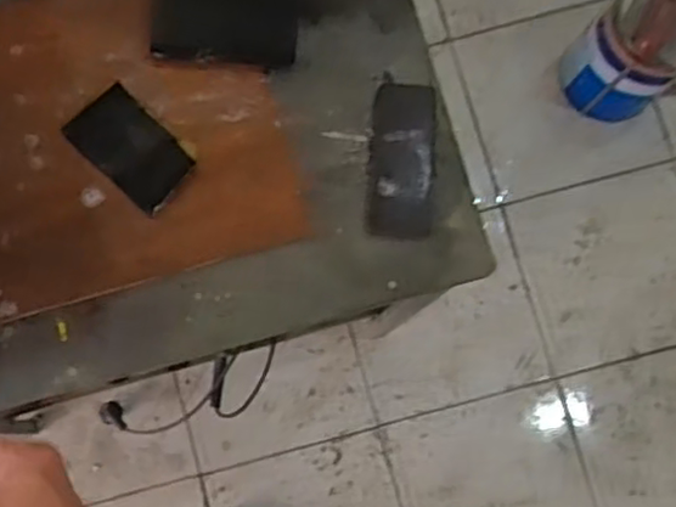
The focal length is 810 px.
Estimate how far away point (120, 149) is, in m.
0.730
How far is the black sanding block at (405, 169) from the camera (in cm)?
73.1
